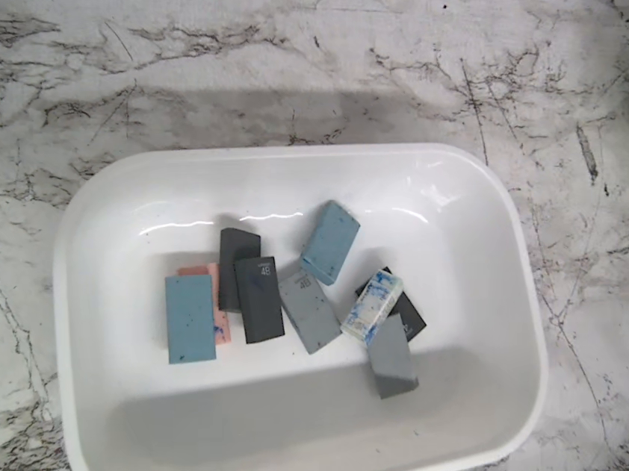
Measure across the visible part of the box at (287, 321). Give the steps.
True span ≈ 23.8 cm
Endpoints: (57, 367), (531, 273)
Span in pixels = √((531 − 57)² + (367 − 273)²) = 483 px
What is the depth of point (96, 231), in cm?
24.5
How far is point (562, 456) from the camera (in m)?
0.336
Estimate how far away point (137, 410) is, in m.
0.266
